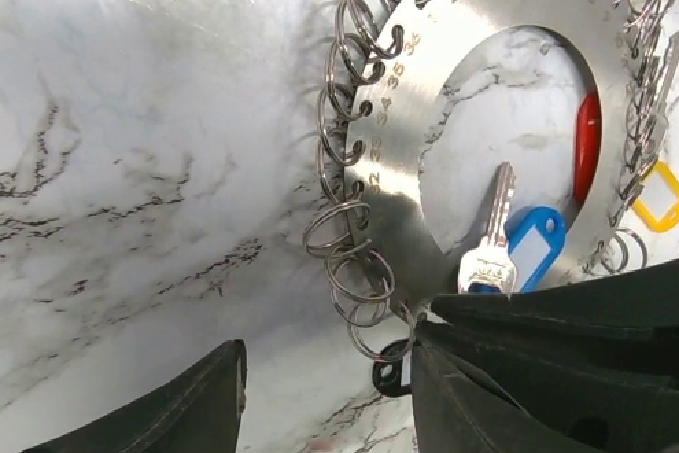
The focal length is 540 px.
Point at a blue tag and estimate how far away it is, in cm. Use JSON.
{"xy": [535, 239], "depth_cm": 20.6}
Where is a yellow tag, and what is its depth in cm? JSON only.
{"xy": [667, 223], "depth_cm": 26.6}
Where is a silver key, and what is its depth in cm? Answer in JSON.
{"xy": [487, 266], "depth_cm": 19.5}
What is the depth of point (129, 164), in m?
0.131
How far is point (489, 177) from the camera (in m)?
0.194
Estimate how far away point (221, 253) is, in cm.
15.1
